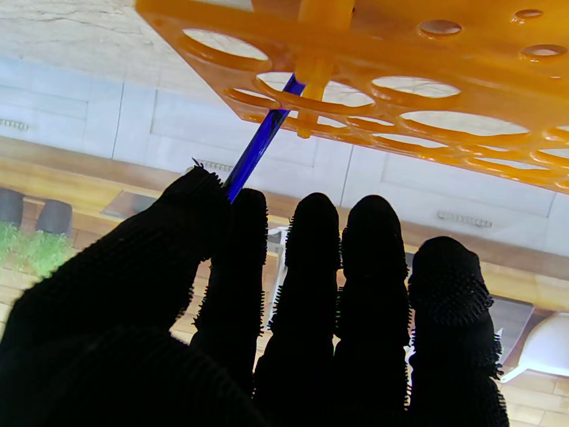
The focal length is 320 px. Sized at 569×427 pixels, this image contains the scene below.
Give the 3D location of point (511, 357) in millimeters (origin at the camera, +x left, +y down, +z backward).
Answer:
(-320, 203, -442)

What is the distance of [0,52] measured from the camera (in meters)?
0.464

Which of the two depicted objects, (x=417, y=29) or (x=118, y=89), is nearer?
(x=417, y=29)

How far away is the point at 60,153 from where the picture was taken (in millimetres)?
498

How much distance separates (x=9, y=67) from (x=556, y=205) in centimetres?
82.3

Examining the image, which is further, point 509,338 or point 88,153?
point 88,153

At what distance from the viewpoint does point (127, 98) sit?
19.12 inches

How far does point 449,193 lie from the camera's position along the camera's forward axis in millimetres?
463

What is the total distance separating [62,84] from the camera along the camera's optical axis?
0.490 metres

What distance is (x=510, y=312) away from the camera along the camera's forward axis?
1.468 feet

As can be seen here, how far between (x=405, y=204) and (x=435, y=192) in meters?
0.047

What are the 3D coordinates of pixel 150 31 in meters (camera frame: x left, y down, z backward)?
(0.091, -0.123, -0.224)

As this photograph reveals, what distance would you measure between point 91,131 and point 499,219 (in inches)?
24.13

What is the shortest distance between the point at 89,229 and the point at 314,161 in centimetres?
35.2

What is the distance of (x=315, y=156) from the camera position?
1.547ft

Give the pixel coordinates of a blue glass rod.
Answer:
[262, 139]

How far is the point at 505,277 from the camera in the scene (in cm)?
45.2

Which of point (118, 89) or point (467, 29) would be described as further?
point (118, 89)
